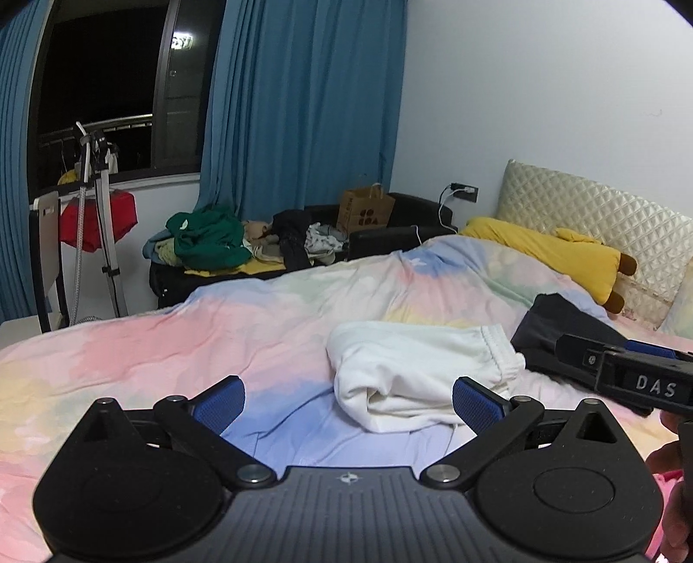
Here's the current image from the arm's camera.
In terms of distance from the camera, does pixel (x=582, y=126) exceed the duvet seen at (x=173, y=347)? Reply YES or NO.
YES
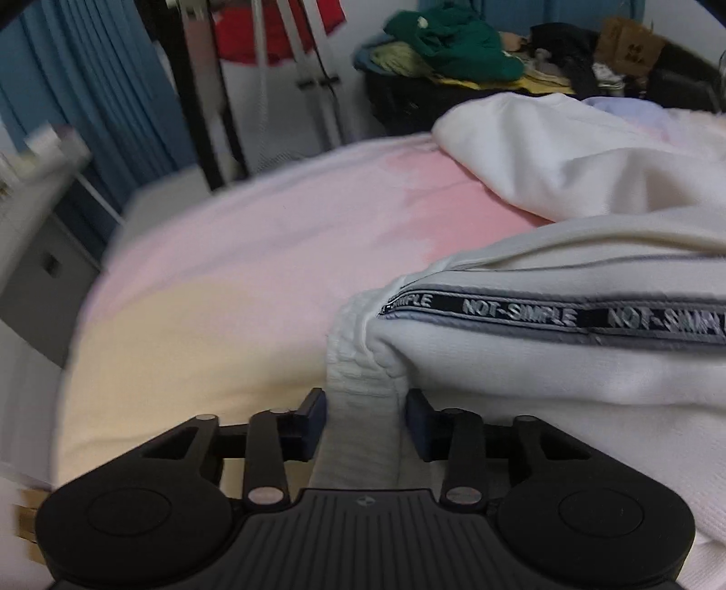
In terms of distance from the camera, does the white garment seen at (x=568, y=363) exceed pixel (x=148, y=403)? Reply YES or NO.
NO
